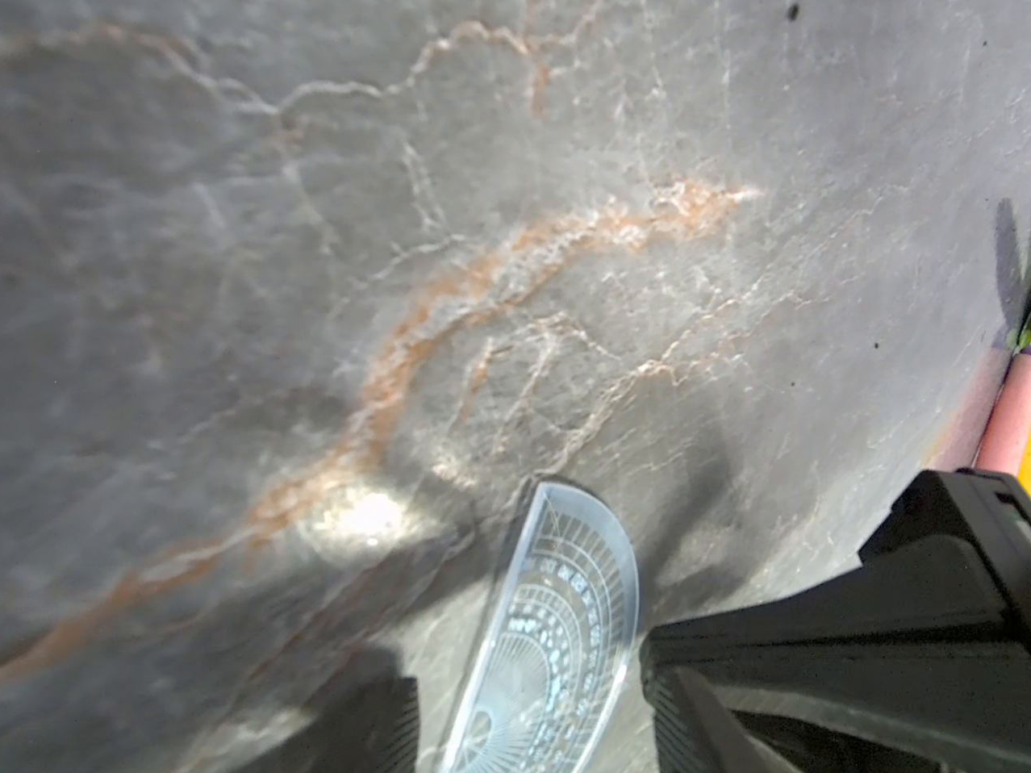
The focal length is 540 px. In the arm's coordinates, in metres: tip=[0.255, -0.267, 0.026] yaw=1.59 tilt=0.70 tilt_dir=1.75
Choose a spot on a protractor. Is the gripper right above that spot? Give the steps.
Protractor: at (540, 672)
Spot straight below the gripper: (473, 646)
Gap right in the image ≈ 0.018 m
Gap up in the image ≈ -0.018 m
Image right, in the arm's axes = (cos(yaw), sin(yaw)) = (cos(1.59), sin(1.59)) = (-0.019, 1.000)
Image up, in the arm's axes = (-sin(yaw), cos(yaw)) = (-1.000, -0.019)
Move = gap right × image right + gap up × image up = 0.018 × (-0.019, 1.000) + (-0.018) × (-1.000, -0.019) = (0.018, 0.018) m
New position = tip + move = (0.255, -0.267) + (0.018, 0.018) = (0.273, -0.249) m
Length of the move = √(0.018² + 0.018²) = 0.025 m
Lined up (within 0.02 m)? 0.025 ≥ 0.02, so no
